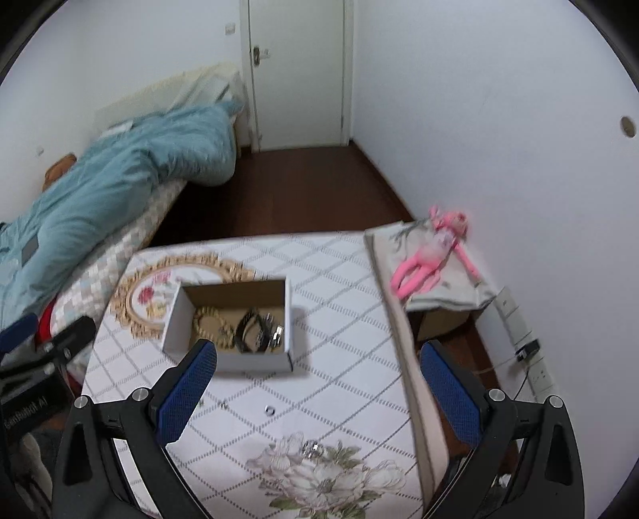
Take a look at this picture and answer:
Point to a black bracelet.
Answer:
[250, 333]

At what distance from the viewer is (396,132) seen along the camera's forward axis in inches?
45.87

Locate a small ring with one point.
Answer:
(270,410)

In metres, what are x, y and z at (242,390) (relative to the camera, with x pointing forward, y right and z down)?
(0.304, -0.103, 0.167)

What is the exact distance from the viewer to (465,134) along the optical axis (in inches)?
24.87

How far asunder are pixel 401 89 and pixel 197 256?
1.228 meters

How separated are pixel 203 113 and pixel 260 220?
0.831m

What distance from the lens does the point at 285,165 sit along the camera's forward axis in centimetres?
181.4

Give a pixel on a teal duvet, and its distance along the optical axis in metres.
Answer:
[119, 175], 0.484 metres

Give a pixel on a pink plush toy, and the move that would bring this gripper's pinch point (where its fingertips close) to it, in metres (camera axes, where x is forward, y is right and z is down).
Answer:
[431,255], offset (0.640, 0.387, -0.086)

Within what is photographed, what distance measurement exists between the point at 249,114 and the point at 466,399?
91.59 inches

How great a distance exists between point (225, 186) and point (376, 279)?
150.7 centimetres

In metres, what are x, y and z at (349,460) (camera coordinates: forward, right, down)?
(0.238, 0.041, 0.236)

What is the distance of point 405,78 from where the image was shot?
2.915 ft

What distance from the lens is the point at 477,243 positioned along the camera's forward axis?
2.302 feet

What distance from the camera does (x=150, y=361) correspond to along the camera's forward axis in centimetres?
32.2

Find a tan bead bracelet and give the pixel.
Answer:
(210, 323)

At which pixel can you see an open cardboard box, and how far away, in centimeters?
(227, 361), 28.8 centimeters

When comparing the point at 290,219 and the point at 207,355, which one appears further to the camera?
the point at 290,219

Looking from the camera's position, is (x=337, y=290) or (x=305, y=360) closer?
(x=305, y=360)

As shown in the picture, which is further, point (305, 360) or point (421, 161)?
point (421, 161)

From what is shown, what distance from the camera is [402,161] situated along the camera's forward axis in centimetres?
118.9

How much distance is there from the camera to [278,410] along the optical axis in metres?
0.287
